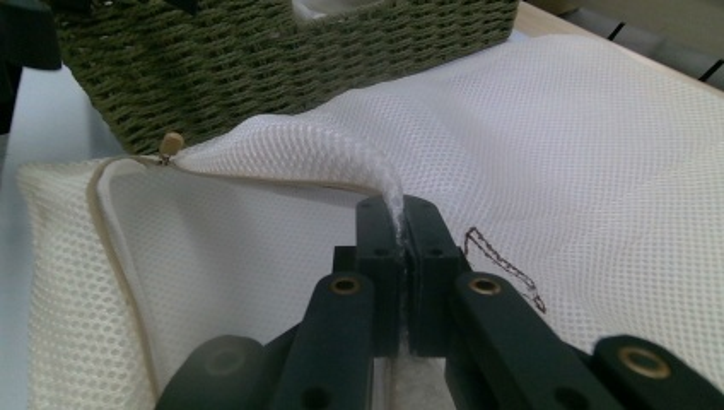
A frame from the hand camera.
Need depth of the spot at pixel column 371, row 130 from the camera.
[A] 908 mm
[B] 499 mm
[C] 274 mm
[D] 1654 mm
[C] 274 mm
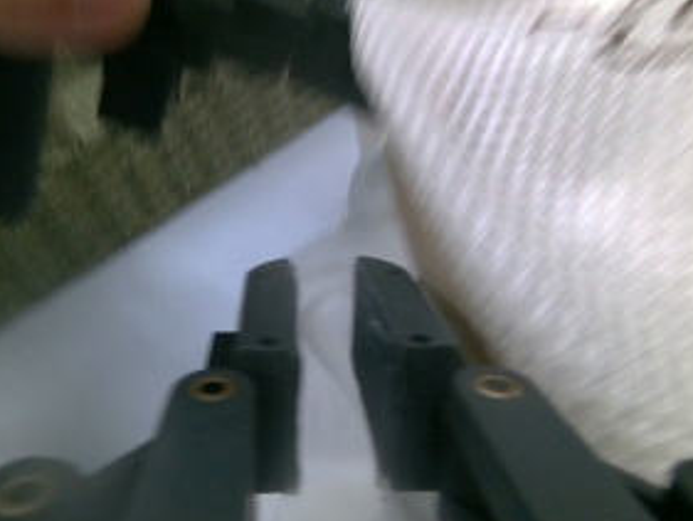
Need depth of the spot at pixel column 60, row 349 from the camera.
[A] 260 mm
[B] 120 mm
[A] 260 mm
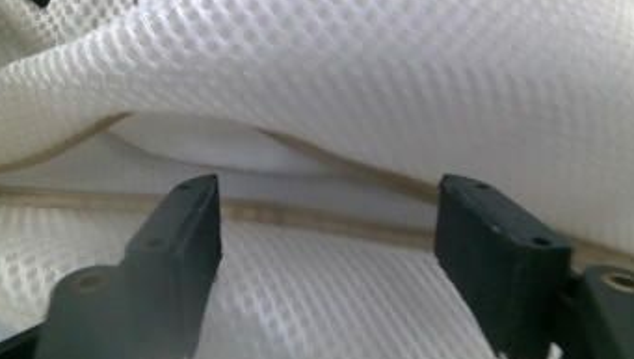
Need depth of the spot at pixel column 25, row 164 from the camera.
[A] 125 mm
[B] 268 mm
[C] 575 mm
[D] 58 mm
[A] 125 mm
